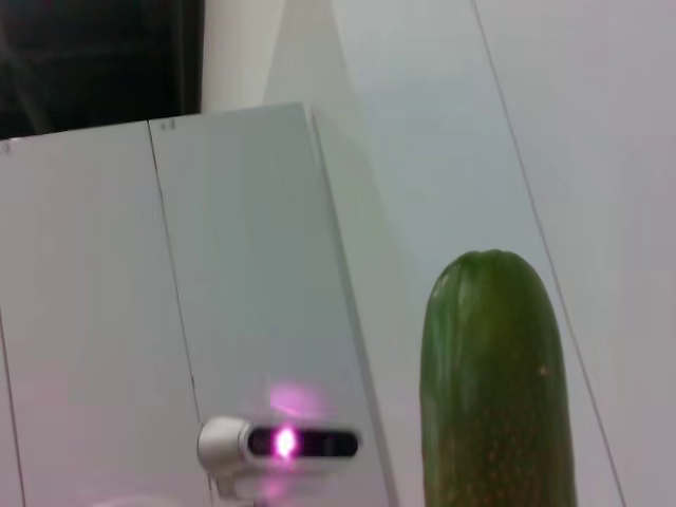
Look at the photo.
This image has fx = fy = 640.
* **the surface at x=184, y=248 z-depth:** 137.3 centimeters
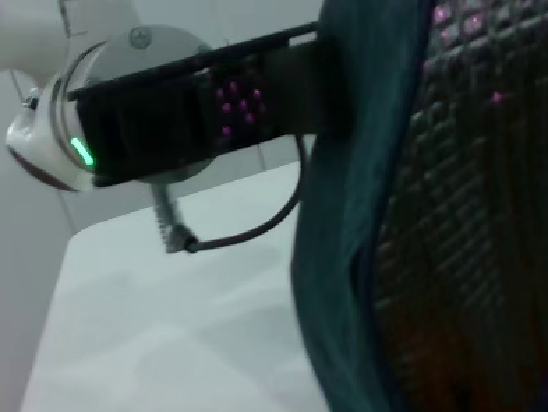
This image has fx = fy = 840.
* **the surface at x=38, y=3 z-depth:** 135.6 centimeters
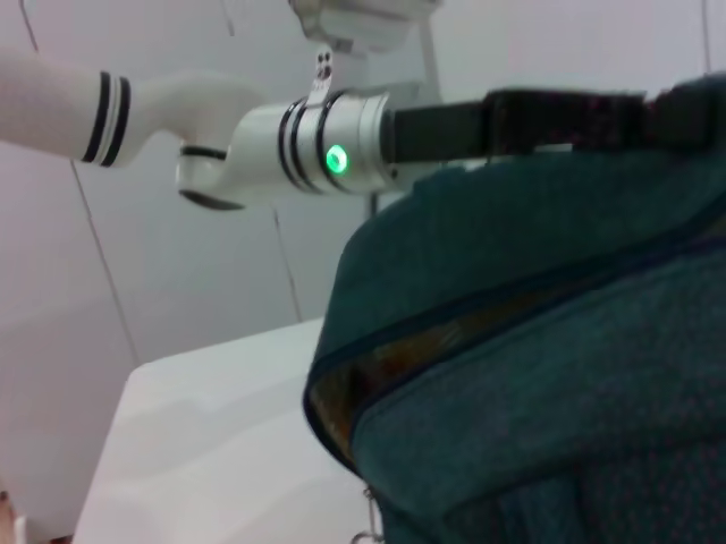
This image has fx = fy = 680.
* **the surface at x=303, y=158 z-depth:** 38.9 centimeters
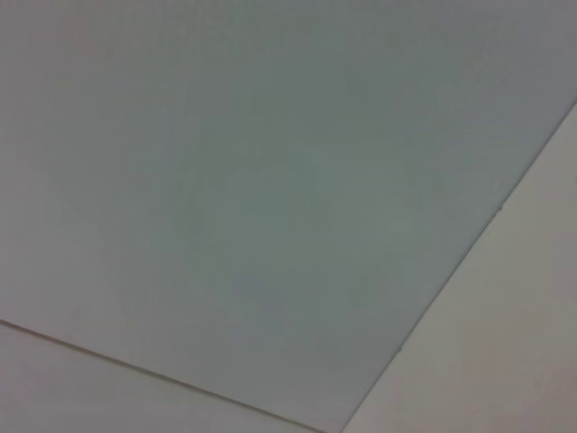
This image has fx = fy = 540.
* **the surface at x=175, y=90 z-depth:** 33.2 centimeters
